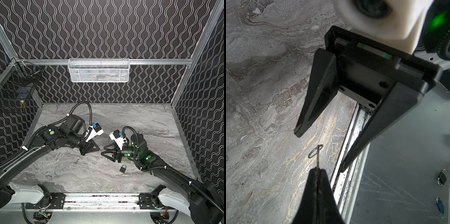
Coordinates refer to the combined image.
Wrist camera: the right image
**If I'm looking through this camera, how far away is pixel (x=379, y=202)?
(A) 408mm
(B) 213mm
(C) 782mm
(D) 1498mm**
A

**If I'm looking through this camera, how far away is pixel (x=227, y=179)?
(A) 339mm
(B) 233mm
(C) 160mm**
B

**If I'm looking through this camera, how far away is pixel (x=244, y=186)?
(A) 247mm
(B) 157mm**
A

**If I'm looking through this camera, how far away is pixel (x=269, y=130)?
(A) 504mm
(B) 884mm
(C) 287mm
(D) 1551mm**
C

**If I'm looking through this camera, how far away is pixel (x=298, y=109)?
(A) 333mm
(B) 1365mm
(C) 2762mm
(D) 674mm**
A

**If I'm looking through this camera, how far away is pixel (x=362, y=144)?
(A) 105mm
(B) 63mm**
A

